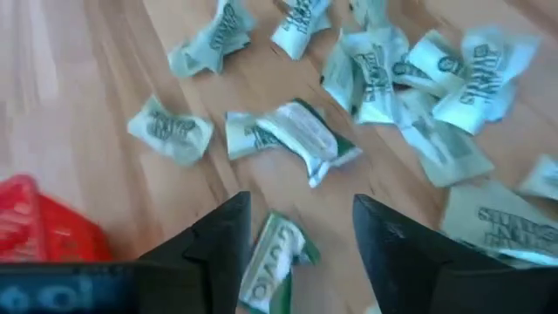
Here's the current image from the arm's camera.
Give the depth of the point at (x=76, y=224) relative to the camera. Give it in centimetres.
The estimated depth of the point at (x=76, y=224) from the camera is 14.7 centimetres.
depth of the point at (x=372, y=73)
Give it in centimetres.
Relative to the camera, the point at (x=372, y=73) sits at a depth of 16.7 centimetres.
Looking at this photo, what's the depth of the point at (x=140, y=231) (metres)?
From where the picture was taken, the point at (x=140, y=231) is about 0.169 metres away.
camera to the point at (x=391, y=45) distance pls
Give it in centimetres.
Looking through the camera, the point at (x=391, y=45) is about 17.0 centimetres away.
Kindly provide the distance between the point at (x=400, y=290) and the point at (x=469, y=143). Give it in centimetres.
The point at (x=469, y=143) lies at a distance from the point at (x=400, y=290) of about 11.4 centimetres.
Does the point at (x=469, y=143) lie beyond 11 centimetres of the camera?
Yes.
